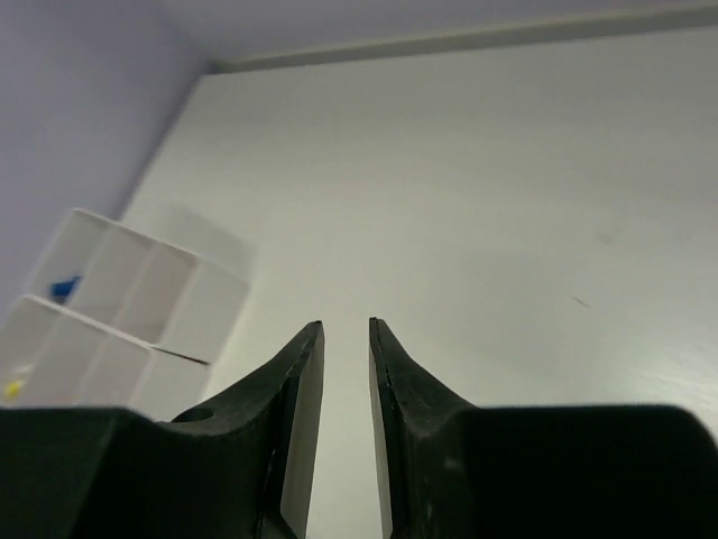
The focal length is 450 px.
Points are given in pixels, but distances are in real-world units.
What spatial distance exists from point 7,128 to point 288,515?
67.8 centimetres

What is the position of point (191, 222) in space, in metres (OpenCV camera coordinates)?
(-0.220, -0.065, 0.573)

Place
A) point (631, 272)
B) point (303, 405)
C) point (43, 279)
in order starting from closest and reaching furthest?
point (303, 405)
point (631, 272)
point (43, 279)

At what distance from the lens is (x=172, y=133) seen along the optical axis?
2.279 ft

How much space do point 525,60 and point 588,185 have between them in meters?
0.155

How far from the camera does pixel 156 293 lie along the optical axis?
0.435 metres

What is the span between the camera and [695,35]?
34.0cm

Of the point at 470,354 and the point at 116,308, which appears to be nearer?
the point at 470,354

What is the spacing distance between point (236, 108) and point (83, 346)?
37.9 centimetres

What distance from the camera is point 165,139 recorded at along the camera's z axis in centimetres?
70.4

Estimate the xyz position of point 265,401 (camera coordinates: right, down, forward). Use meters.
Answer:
(-0.018, 0.024, 0.082)

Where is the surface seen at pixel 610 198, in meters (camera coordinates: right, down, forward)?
(0.183, -0.055, 0.323)

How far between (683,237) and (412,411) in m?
0.300

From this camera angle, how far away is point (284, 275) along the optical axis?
454 mm

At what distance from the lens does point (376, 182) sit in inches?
17.47

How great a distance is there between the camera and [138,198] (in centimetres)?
66.6

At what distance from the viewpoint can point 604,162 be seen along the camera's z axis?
0.336 m

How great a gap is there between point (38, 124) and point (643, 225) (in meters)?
0.700

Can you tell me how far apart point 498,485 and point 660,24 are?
468 millimetres

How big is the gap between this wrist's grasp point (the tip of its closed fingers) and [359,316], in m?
0.242

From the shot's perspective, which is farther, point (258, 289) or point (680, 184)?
point (258, 289)

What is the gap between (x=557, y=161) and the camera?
0.356 meters

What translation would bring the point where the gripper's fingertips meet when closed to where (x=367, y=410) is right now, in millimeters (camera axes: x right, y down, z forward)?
(10, 90, 203)

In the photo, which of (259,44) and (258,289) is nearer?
(258,289)

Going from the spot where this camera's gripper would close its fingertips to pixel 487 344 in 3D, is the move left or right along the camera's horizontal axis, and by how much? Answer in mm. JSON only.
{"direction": "right", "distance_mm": 98}

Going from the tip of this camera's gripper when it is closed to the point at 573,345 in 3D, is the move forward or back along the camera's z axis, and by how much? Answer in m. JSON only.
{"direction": "forward", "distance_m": 0.147}

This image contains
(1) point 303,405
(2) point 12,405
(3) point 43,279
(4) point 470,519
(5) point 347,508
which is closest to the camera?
(4) point 470,519
